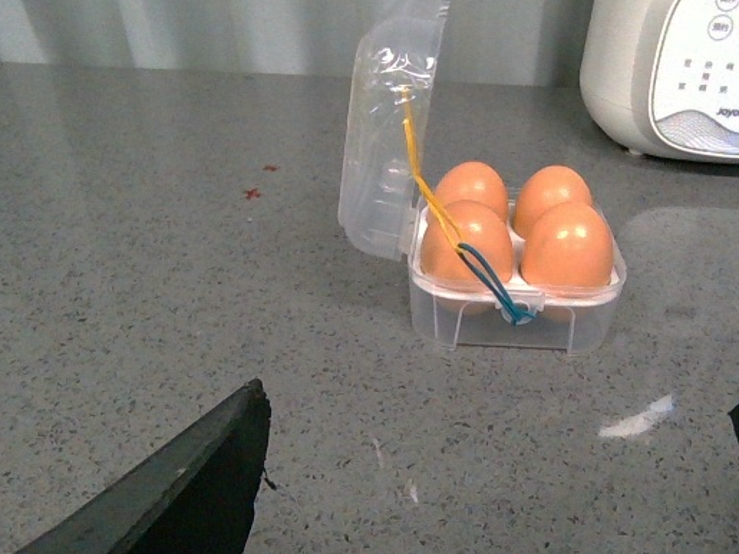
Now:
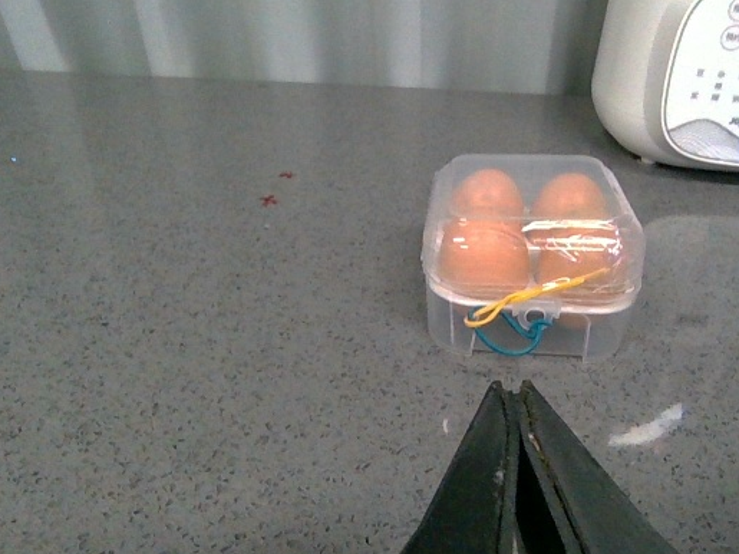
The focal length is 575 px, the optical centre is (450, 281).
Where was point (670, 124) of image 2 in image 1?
[658, 115]
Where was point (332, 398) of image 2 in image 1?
[313, 393]
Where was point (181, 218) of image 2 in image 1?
[162, 212]
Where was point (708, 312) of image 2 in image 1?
[694, 304]
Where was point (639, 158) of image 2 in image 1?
[627, 150]
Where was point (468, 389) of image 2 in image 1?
[451, 383]
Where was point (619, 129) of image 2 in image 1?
[606, 121]
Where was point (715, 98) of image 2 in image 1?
[702, 88]
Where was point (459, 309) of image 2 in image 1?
[443, 302]
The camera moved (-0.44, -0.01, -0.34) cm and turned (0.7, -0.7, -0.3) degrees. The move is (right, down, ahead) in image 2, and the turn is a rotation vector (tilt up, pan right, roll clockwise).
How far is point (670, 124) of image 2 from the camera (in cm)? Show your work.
Same point in image 1: (658, 115)
Lens distortion: small
With the camera's turn undone = (658, 115) rotated by (-0.7, 0.7, 0.3) degrees = (666, 123)
Parallax in x = 666 - 670 = -4 px, too small to triangulate
Depth ≈ 43.7 cm
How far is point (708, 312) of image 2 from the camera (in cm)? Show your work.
Same point in image 1: (694, 304)
Lens distortion: small
With the camera's turn undone = (694, 304) rotated by (-0.7, 0.7, 0.3) degrees = (702, 312)
Parallax in x = 702 - 708 = -6 px, too small to triangulate
Depth ≈ 31.2 cm
